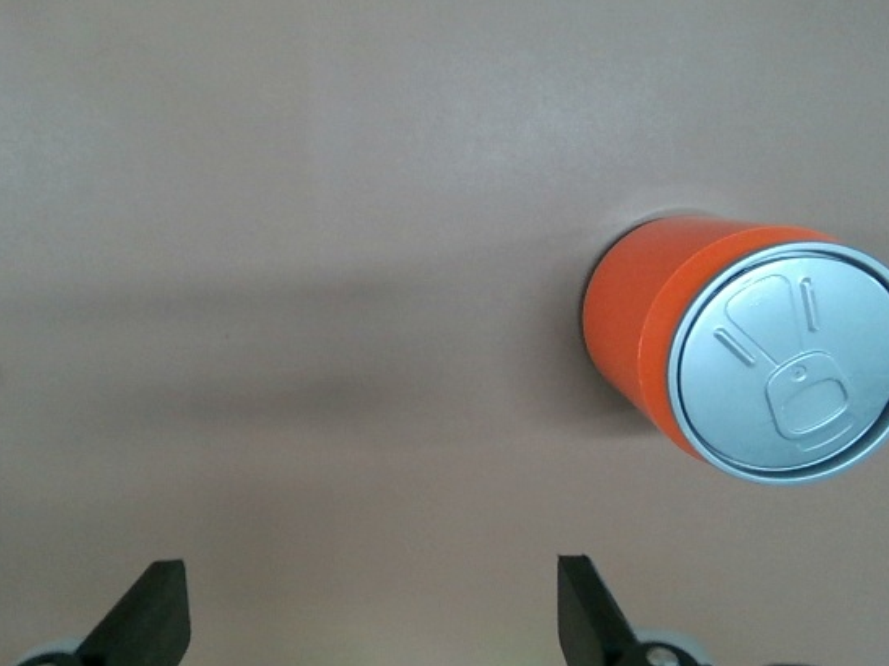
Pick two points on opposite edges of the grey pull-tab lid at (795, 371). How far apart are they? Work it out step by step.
Real span ≈ 16.2 cm
Opposite edges: (795, 244), (795, 481)
Apparent span = 481 - 244 = 237 px
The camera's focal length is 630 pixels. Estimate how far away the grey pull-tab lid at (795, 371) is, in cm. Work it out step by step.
Depth = focal length * real span / apparent span = 630 * 16.2 / 237 = 43.1 cm
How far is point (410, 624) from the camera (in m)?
0.683
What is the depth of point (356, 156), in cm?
57.4
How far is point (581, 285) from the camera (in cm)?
59.4
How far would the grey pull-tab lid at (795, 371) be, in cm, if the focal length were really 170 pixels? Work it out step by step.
Depth = focal length * real span / apparent span = 170 * 16.2 / 237 = 11.6 cm
